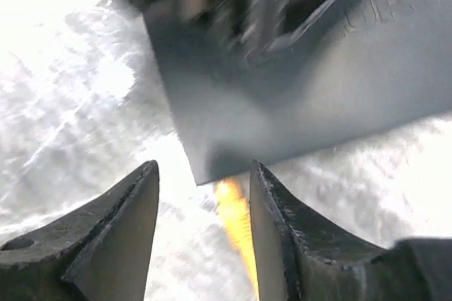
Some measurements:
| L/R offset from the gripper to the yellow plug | 0.013 m right |
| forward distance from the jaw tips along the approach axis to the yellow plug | 0.014 m |
